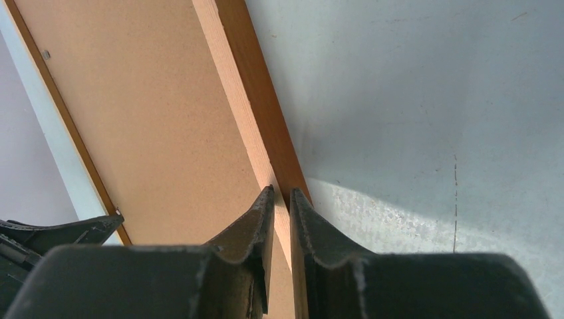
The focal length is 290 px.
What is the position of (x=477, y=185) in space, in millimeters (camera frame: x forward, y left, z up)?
(106, -72, -10)

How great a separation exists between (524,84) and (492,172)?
0.031 m

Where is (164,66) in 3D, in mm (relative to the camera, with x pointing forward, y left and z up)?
(191, 80, 63)

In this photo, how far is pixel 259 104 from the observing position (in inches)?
5.58

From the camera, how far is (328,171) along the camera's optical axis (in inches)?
5.77

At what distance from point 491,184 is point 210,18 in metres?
0.139

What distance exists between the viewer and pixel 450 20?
9.4 cm

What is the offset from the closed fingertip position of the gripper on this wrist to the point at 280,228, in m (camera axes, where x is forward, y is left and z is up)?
(0.011, 0.001, -0.022)

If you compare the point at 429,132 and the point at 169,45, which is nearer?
the point at 429,132

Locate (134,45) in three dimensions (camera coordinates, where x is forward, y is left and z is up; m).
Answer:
(0.205, 0.108, 0.082)

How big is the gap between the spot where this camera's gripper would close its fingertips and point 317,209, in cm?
2.6

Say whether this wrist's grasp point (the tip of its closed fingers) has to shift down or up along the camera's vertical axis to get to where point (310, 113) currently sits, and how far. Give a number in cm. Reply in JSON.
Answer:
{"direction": "up", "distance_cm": 4.0}

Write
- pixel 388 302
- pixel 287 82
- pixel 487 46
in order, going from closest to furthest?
pixel 388 302 → pixel 487 46 → pixel 287 82

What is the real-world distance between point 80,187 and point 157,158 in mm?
351

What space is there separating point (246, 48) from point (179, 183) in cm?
14.2

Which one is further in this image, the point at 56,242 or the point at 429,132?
the point at 56,242

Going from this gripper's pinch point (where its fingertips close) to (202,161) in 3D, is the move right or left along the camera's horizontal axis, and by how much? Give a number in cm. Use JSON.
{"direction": "left", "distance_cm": 5.7}

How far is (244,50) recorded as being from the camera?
0.138 m

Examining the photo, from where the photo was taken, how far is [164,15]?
173 mm

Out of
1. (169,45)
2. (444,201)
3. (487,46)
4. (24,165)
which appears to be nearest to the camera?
(487,46)

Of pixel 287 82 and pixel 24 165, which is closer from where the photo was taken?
pixel 287 82

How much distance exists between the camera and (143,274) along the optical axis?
0.031m

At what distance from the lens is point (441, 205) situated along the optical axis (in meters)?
0.117

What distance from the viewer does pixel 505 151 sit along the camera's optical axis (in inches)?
3.82

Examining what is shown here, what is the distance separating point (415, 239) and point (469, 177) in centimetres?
3.9

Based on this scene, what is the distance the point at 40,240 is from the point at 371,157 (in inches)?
14.60

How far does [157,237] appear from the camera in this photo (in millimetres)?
320
